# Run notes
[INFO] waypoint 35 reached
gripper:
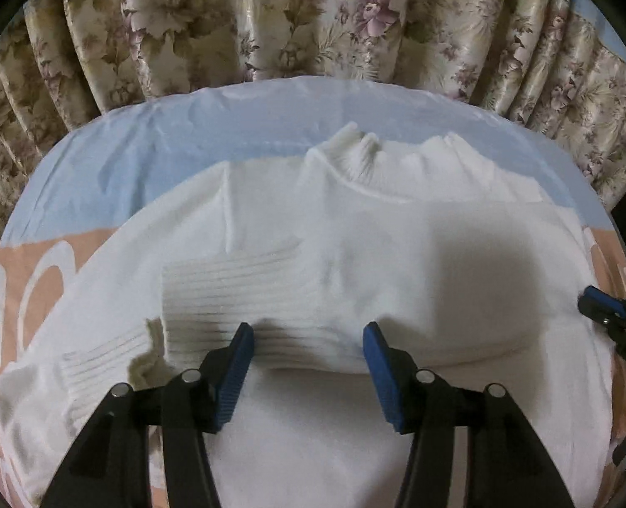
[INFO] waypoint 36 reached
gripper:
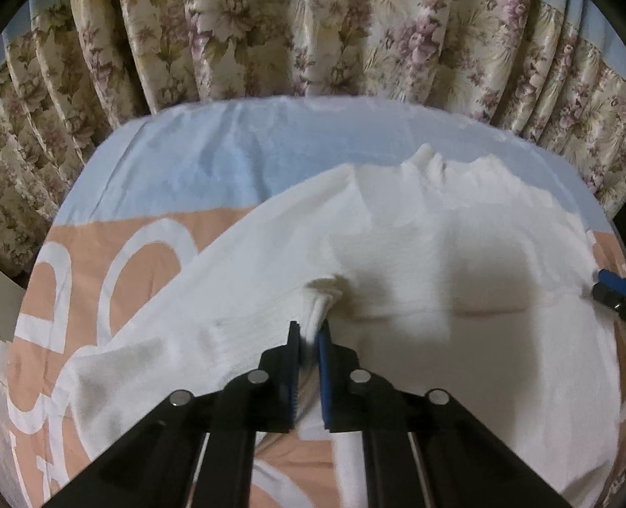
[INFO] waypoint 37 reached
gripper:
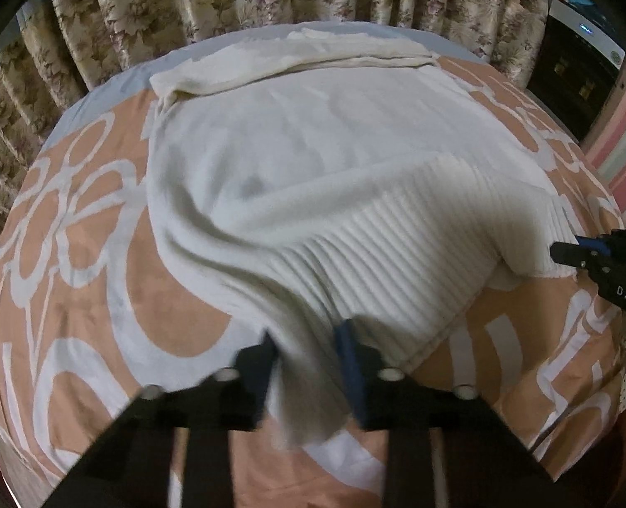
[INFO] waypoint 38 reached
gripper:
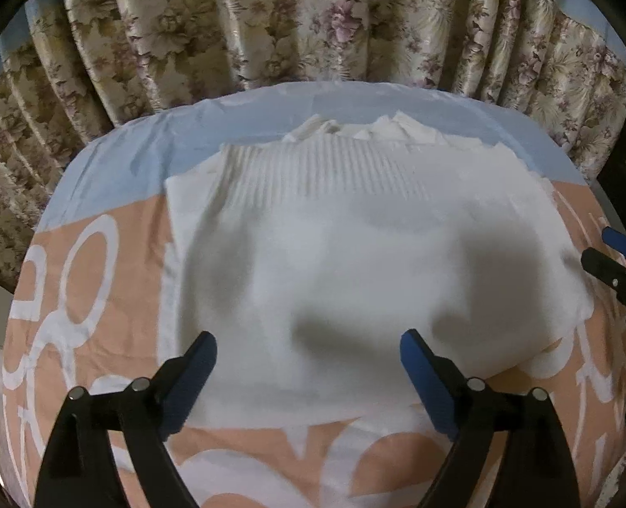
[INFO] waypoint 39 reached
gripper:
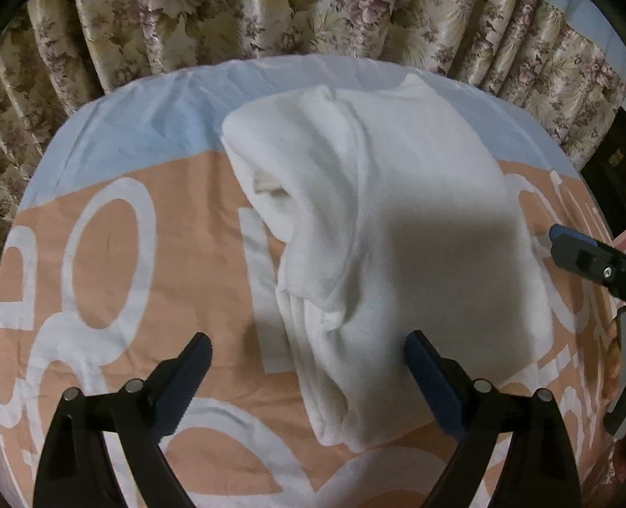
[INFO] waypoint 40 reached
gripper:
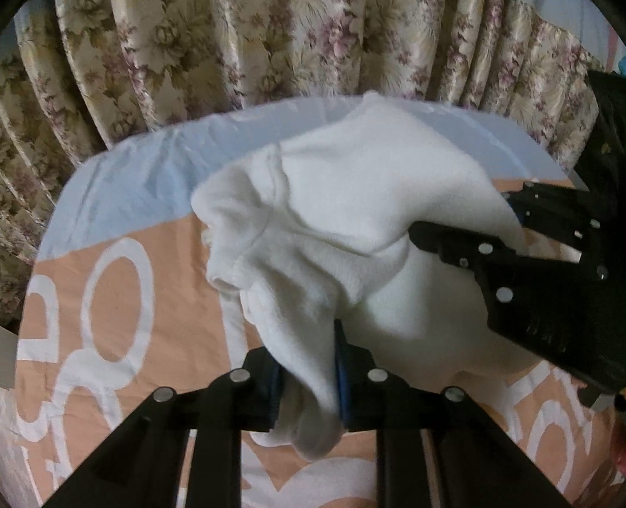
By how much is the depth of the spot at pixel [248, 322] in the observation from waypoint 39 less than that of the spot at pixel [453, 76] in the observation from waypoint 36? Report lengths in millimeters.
324 millimetres
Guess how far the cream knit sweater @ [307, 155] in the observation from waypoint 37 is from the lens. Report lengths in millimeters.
180 millimetres
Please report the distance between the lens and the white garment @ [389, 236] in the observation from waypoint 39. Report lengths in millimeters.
116 millimetres
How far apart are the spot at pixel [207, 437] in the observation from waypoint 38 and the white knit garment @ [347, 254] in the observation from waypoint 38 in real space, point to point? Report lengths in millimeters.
163 millimetres
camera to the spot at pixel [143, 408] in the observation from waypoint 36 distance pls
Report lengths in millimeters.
99 millimetres
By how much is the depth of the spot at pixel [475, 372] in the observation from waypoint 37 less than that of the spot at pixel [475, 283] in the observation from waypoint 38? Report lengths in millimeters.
69 millimetres
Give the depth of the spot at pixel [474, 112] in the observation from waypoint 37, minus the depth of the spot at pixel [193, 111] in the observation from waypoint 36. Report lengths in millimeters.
-75 millimetres
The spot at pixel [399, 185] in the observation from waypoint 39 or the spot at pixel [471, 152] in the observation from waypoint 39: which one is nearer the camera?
the spot at pixel [399, 185] in the observation from waypoint 39
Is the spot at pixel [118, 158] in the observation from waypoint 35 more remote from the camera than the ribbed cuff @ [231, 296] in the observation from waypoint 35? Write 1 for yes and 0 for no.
1
